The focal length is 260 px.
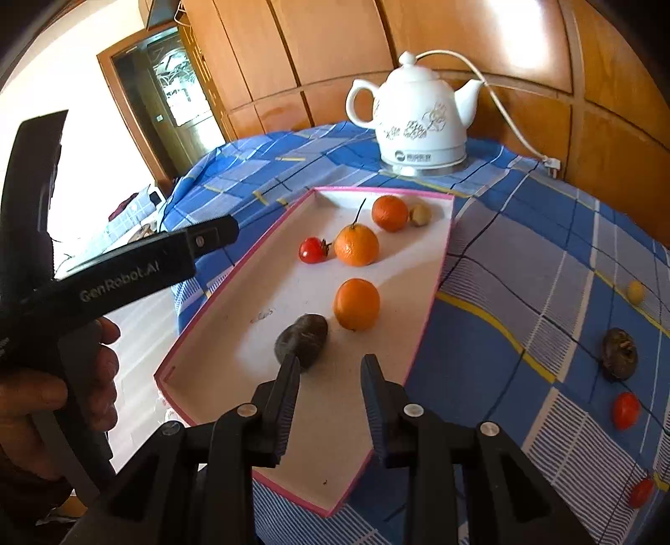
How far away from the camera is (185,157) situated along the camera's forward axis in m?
3.212

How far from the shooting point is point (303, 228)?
1.024ft

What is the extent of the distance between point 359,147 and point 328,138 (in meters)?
0.205

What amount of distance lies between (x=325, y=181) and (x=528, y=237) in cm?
30.8

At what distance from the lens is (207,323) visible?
0.228 metres

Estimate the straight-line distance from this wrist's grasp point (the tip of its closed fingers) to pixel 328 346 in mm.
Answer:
67

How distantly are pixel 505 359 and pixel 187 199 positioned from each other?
2.455 ft

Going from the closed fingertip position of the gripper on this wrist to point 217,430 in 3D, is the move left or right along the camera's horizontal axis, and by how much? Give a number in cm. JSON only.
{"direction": "left", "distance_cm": 3.5}

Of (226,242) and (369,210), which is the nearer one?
(226,242)

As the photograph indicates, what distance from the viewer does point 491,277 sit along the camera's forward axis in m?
0.192

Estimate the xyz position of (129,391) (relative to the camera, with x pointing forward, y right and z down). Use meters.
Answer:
(0.872, -0.946, 0.467)

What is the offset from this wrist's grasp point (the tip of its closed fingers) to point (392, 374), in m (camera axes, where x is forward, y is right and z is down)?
(0.038, 0.042, 0.020)

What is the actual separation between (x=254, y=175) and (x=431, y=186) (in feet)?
1.354

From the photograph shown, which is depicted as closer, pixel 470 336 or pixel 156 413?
pixel 470 336

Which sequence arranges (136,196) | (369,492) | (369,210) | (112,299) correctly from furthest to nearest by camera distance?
1. (136,196)
2. (369,210)
3. (369,492)
4. (112,299)

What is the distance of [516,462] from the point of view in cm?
4.7

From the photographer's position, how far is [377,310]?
186 millimetres

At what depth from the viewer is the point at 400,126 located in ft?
0.979

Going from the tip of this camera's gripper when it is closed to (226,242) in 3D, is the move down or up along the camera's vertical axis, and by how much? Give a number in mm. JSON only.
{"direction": "up", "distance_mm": 65}

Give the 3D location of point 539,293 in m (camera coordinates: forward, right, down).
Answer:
(0.174, 0.187, 0.001)

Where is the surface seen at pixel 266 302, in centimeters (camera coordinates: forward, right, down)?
(24.5, -6.2, 1.0)

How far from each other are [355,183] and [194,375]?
33.9cm

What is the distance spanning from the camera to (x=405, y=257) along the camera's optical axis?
0.237 meters

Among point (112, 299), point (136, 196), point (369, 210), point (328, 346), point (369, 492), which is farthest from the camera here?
point (136, 196)

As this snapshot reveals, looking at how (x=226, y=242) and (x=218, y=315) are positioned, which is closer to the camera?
(x=226, y=242)

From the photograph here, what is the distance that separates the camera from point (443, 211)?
0.254 metres

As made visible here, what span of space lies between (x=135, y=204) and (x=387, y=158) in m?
2.083
